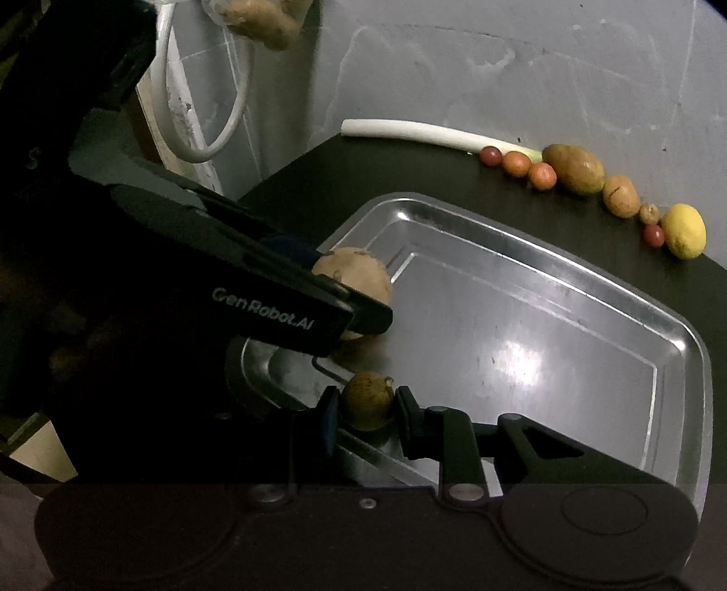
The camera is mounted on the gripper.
Query: Find a small brown round fruit. Give the pixel, then the depth in millimeters. Don't guess: give "missing" if it isn't shown.
Result: (x=367, y=400), 131 mm
Query: Tell me how far into the scene the spot at (x=366, y=106) sits, measured from the camera. In millimeters, please. Just the number.
Result: 380
